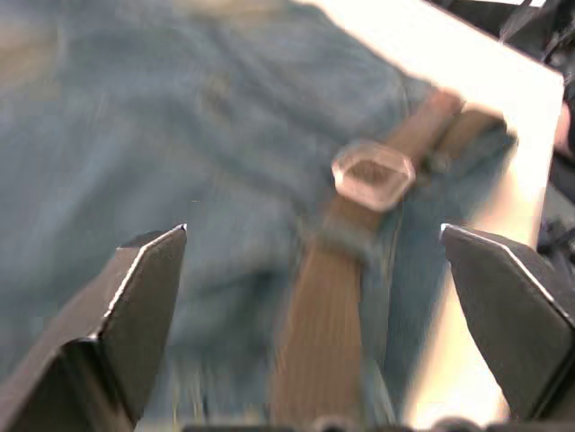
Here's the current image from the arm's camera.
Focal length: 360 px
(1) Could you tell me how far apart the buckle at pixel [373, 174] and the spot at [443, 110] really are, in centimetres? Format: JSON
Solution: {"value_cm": 12.8}
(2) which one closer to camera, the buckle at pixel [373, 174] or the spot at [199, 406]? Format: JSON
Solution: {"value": "spot at [199, 406]"}
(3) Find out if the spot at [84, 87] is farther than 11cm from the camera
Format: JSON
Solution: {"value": true}
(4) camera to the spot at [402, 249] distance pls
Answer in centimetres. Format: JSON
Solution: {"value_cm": 21.8}
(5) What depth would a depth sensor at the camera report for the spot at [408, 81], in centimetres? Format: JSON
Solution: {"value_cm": 36.8}
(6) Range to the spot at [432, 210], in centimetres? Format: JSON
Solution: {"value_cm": 24.5}
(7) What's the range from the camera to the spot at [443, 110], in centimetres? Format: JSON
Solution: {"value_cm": 30.6}
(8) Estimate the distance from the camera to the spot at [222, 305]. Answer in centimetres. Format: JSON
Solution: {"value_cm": 16.2}
